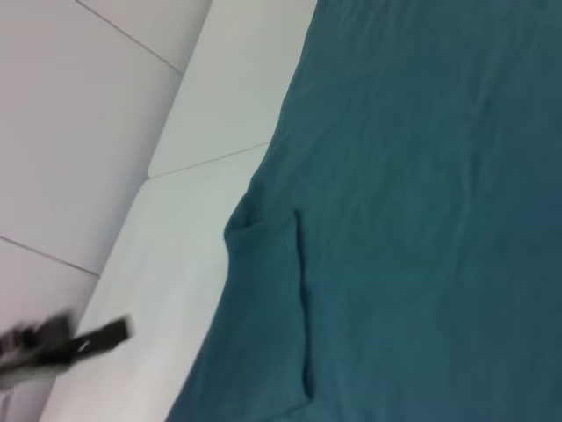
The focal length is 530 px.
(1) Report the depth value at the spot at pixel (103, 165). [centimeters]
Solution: 86.0
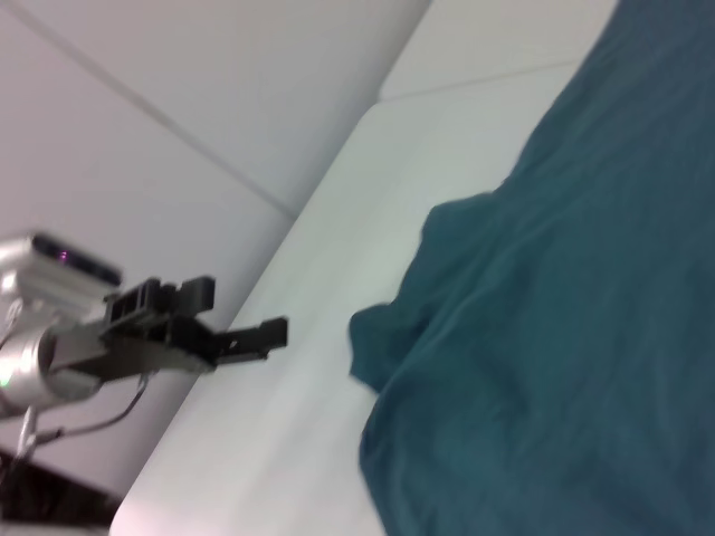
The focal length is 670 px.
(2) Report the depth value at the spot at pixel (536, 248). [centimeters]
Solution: 45.2
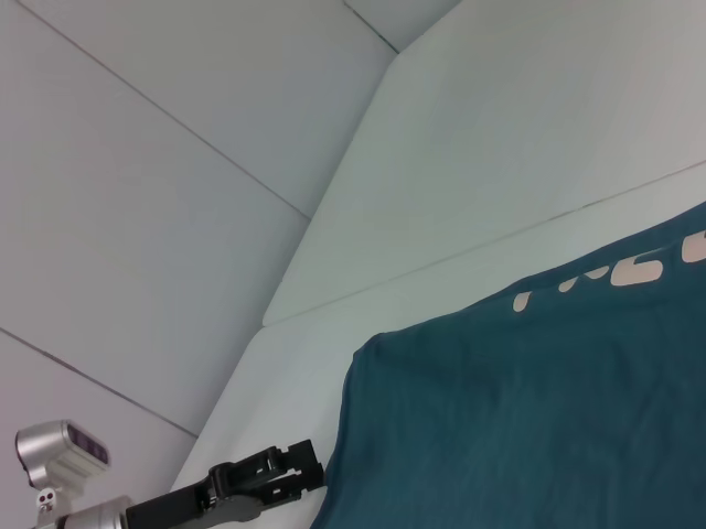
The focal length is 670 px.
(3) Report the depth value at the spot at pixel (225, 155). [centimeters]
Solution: 102.7
